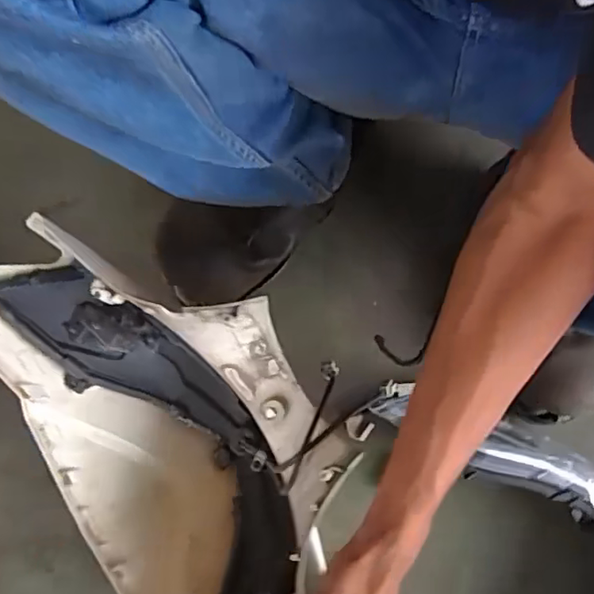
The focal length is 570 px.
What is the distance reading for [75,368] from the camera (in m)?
0.480

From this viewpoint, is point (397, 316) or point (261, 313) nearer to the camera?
point (261, 313)

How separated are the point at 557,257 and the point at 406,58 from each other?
182mm

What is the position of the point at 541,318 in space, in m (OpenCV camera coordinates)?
(0.143, 0.015, 0.327)

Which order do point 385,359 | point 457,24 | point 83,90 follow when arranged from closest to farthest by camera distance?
point 83,90 → point 457,24 → point 385,359

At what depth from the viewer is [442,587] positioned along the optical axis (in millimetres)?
507

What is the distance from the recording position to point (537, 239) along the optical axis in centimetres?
32.4

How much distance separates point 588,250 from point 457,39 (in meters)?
0.187

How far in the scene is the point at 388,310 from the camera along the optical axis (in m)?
0.600

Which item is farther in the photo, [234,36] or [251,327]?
[251,327]

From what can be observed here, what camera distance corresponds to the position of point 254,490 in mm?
496

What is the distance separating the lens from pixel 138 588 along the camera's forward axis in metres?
0.431

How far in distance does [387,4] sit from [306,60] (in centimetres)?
6.2

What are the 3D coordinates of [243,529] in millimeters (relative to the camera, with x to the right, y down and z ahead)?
(-46, 204, 469)

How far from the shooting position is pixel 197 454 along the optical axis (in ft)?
1.735

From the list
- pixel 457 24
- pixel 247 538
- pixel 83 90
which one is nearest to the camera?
pixel 83 90

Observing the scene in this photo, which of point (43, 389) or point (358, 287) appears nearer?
point (43, 389)

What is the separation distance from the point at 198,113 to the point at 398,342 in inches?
12.04

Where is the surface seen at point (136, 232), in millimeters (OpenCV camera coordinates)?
(-183, -66, 681)

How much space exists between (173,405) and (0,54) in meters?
0.313

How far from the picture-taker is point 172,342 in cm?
50.8

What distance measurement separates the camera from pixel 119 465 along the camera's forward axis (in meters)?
0.492

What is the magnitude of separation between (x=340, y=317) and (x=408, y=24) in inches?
11.08
